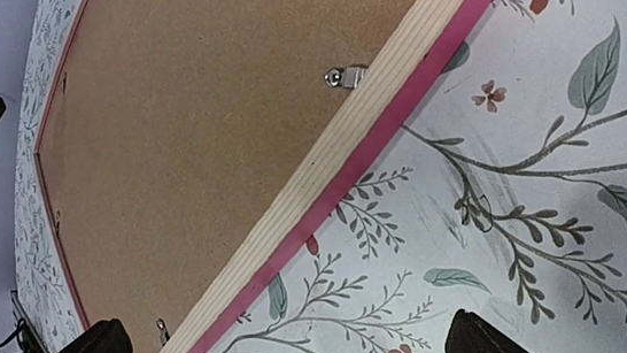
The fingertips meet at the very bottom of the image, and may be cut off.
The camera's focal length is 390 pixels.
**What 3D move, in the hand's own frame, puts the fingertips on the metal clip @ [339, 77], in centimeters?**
Right by 2.1 centimeters, up by 4.9 centimeters, forward by 7.9 centimeters.

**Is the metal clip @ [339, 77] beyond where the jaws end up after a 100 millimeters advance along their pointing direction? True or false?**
False.

